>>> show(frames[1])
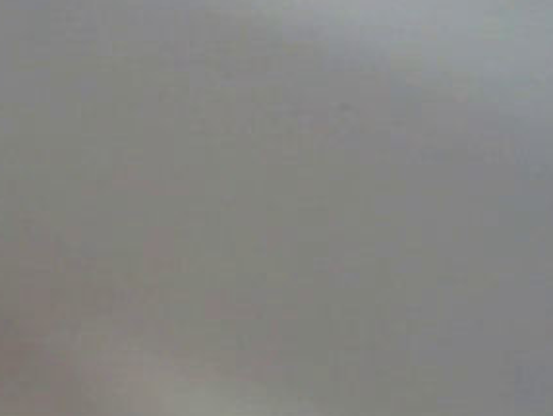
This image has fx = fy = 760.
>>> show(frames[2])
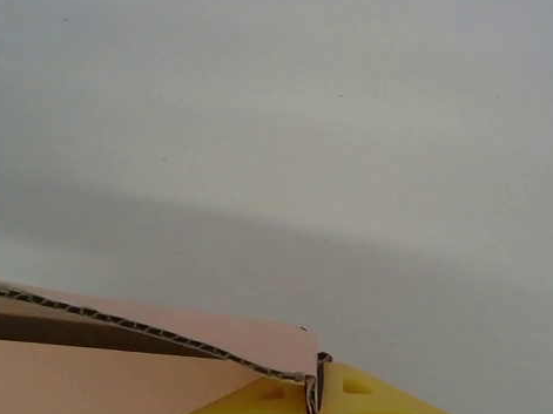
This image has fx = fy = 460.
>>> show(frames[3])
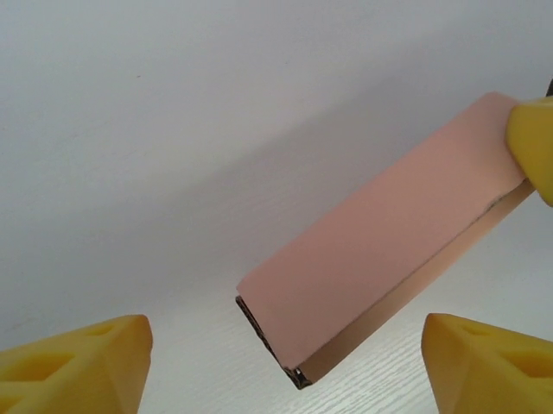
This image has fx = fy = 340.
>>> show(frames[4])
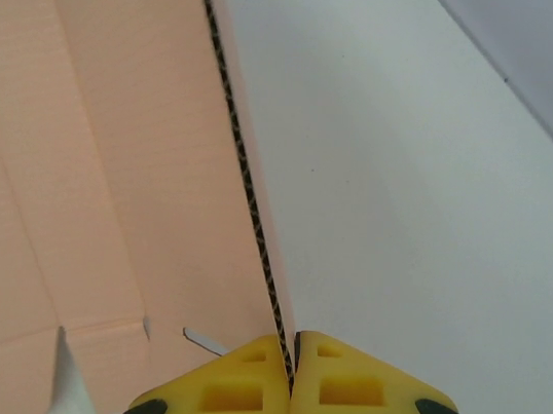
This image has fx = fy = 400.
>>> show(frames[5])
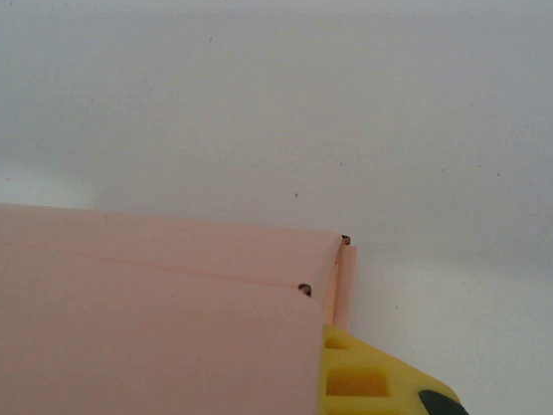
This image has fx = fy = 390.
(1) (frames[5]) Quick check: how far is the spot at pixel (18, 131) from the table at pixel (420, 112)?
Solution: 23.7 centimetres
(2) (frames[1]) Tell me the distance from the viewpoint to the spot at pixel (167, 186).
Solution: 28.8 centimetres
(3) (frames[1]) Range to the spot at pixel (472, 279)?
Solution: 25.7 centimetres
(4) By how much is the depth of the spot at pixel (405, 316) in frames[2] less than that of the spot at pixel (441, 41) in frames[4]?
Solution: 16.1 centimetres
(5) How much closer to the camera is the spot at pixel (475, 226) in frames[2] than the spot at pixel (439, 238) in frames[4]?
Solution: 6.8 centimetres
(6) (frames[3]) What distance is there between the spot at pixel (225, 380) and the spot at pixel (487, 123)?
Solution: 19.1 centimetres
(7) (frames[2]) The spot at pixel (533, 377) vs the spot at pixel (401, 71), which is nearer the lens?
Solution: the spot at pixel (533, 377)
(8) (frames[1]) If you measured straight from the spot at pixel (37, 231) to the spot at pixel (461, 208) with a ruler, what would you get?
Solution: 15.5 centimetres
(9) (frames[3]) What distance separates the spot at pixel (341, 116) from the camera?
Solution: 26.0 centimetres
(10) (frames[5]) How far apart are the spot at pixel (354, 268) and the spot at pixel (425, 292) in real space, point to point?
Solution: 3.3 centimetres
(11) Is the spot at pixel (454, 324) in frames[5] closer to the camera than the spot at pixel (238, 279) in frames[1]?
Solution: yep
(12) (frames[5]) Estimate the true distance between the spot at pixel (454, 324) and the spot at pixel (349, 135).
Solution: 10.2 centimetres
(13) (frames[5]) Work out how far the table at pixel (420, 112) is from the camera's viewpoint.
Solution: 19.2 centimetres
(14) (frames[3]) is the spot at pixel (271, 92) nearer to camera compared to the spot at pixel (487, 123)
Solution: nope
